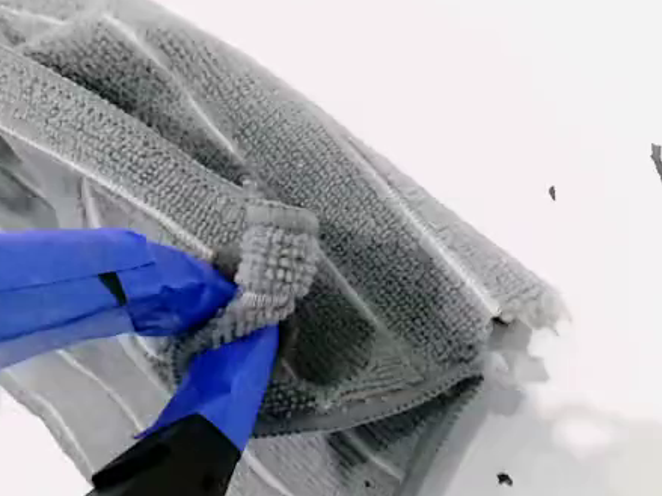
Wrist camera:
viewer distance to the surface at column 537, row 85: 0.151 m
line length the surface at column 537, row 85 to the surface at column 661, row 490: 0.095 m
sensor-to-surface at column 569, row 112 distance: 0.149 m
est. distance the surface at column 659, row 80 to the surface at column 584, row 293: 0.047 m
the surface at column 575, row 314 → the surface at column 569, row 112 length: 0.045 m
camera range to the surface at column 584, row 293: 0.154 m
